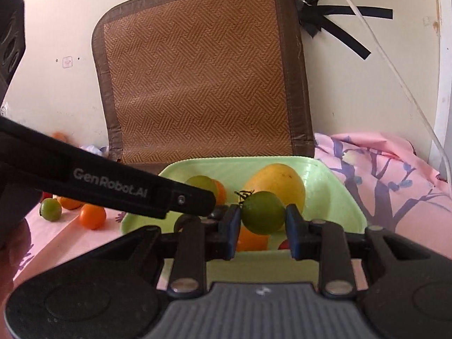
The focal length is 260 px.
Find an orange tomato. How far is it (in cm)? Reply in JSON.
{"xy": [93, 215], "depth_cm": 23.1}
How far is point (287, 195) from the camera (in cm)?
21.5
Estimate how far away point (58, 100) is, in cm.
46.9
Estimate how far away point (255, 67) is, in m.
0.40
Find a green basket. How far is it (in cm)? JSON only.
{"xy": [329, 201], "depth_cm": 23.8}
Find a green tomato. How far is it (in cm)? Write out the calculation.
Position in the image: (262, 214)
Edge pixels: (263, 191), (263, 235)
Size in pixels = 235 - 191 = 44 px
Actual size: about 2.4 cm
Distance from the camera = focal length * actual size / size in pixels = 260 * 2.4 / 44 = 14.2 cm
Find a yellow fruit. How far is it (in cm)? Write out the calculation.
Position in the image: (278, 178)
Edge pixels: (255, 173), (305, 193)
Size in pixels = sqrt((305 - 255)^2 + (193 - 173)^2) = 54 px
Actual size: about 4.7 cm
Distance from the camera = focal length * actual size / size in pixels = 260 * 4.7 / 54 = 22.6 cm
